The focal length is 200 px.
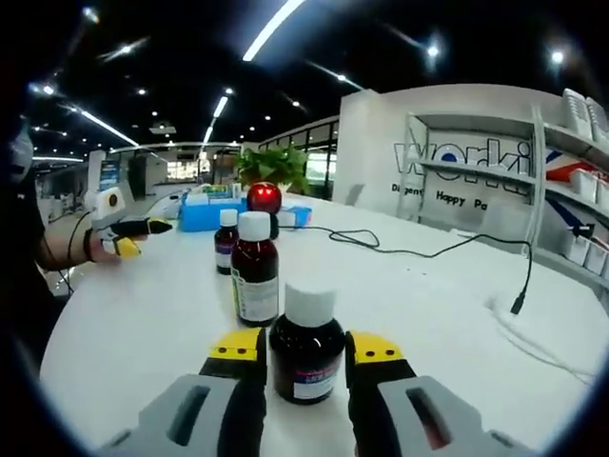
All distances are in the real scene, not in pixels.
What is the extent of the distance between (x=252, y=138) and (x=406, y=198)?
546.4 cm

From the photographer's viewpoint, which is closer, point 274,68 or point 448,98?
point 448,98

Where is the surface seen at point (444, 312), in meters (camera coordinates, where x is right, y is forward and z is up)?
(0.184, 0.222, -0.109)

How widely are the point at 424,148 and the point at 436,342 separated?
2.62 m

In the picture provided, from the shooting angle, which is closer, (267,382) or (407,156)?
(267,382)

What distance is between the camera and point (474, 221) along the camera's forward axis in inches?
68.85

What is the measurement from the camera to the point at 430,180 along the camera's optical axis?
2.16 m

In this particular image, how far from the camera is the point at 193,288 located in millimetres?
241

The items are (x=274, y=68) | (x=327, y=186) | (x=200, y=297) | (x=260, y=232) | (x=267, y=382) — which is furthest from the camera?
(x=327, y=186)

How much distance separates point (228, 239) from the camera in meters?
0.28

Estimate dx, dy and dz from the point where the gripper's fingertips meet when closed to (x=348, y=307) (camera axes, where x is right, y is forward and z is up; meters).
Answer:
(0.035, 0.116, -0.037)

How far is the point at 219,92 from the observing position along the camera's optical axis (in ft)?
10.21

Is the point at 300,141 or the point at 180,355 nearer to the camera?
the point at 180,355

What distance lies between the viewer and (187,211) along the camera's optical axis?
1.553 ft

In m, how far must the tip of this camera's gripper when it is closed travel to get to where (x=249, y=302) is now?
0.09

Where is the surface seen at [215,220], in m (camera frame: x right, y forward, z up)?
(-0.272, 0.521, 0.040)

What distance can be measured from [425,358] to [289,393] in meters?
0.14

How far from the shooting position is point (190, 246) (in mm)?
394

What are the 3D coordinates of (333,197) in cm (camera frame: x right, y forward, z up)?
(36.8, 346.3, 64.4)

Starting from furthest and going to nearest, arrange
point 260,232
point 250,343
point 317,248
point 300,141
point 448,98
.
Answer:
point 300,141, point 448,98, point 317,248, point 260,232, point 250,343

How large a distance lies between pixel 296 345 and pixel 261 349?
0.062 ft

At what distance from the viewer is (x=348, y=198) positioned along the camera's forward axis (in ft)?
7.39

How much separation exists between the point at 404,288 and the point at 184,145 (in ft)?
22.80

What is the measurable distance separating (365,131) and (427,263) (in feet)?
9.30

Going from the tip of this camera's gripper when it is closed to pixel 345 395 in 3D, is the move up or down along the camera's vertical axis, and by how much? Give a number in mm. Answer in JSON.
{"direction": "down", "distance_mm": 70}

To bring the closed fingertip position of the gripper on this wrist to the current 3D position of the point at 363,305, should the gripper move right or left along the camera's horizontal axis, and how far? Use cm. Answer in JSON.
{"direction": "right", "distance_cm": 5.7}

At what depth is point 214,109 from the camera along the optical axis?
3918mm
